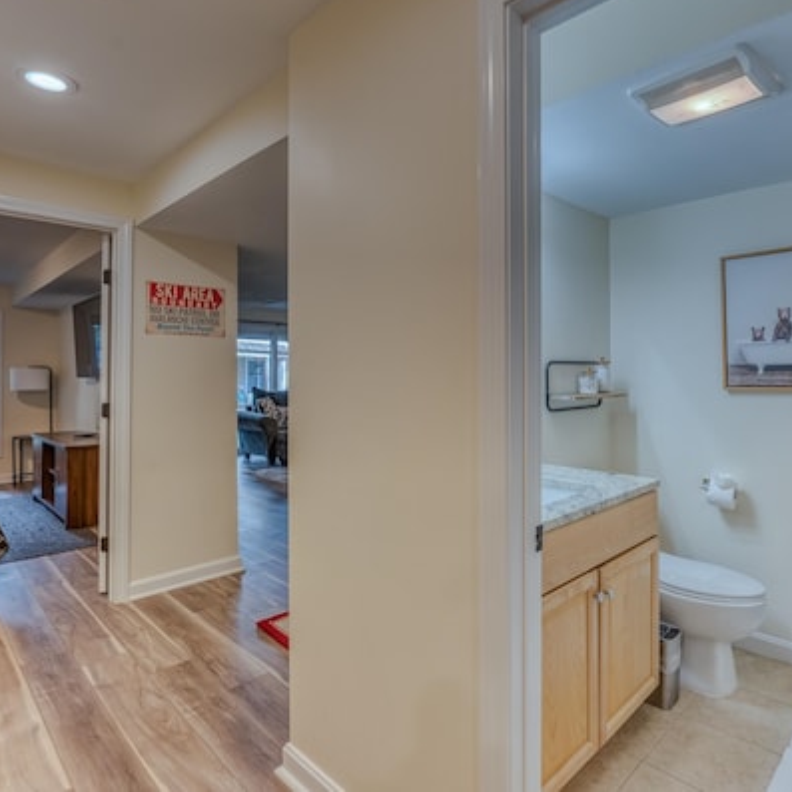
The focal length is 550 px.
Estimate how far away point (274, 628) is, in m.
2.730
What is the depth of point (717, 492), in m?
2.744
